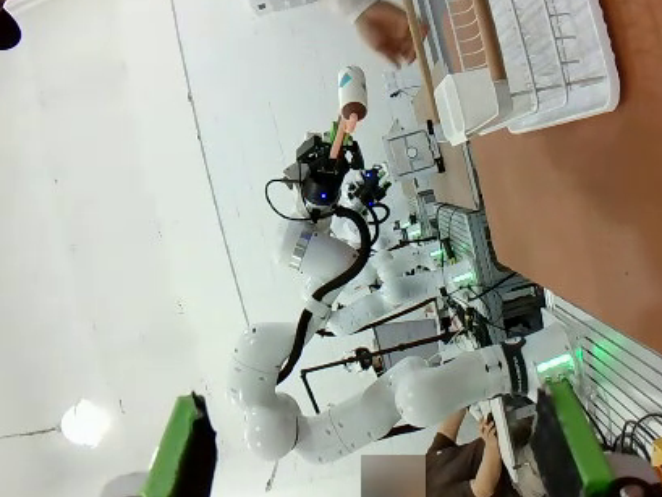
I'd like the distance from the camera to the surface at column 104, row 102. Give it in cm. 358.1 cm
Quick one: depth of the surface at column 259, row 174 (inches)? 146.6 in
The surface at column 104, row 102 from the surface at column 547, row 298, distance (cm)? 326.0 cm
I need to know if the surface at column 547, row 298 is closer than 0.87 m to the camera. no
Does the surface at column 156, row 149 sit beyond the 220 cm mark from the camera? yes
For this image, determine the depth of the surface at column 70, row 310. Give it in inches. 144.9 in
